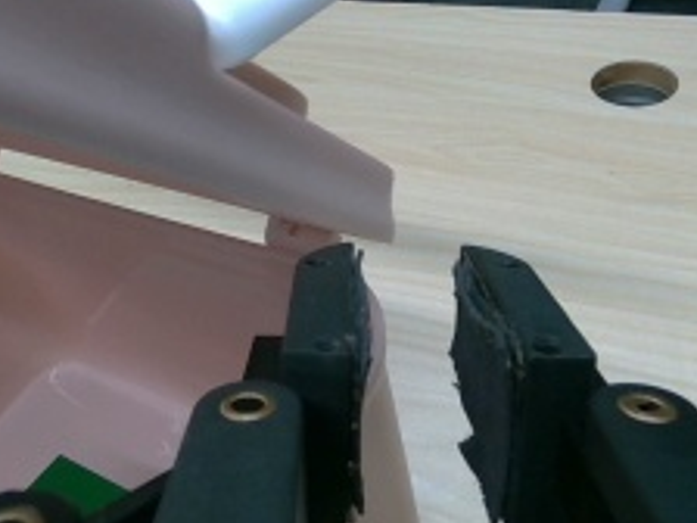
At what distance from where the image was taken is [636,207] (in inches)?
13.37

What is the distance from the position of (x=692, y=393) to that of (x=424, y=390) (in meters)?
0.106

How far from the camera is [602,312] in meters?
0.301

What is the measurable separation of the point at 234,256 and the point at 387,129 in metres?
0.250

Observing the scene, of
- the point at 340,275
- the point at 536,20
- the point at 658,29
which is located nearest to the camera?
the point at 340,275

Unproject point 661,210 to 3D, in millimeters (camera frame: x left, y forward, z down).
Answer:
(-156, 336, -26)

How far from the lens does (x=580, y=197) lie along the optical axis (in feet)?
1.153

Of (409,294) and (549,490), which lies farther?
(409,294)

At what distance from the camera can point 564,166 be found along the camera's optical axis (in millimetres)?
370

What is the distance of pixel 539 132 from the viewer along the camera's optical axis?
0.393 metres

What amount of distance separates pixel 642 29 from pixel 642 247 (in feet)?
0.655

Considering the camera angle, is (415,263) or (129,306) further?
(415,263)

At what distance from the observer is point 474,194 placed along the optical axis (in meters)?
0.368

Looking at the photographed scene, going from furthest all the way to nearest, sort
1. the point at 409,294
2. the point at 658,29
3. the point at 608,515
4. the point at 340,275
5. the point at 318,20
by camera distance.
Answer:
the point at 318,20 → the point at 658,29 → the point at 409,294 → the point at 340,275 → the point at 608,515

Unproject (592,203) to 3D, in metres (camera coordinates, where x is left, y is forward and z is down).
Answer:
(-0.125, 0.347, -0.030)

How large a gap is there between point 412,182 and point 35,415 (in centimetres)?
22.7

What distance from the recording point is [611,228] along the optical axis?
0.333 m

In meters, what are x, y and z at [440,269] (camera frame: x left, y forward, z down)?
(-0.046, 0.336, 0.004)

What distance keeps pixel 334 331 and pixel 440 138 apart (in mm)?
343

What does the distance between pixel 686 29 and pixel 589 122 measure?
0.381 feet

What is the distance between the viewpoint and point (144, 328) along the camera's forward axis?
0.275m

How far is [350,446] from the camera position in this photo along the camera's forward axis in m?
0.075

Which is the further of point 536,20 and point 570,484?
point 536,20
